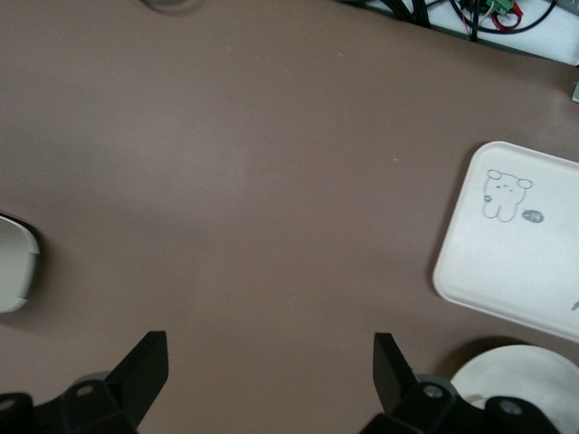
the tray at (526,244) left/right of gripper: right
gripper line to the tray at (526,244), vertical (wrist cam) (cm; positive means up): +0.5
the tray at (526,244) approach-axis distance ahead of gripper (cm): 29.9
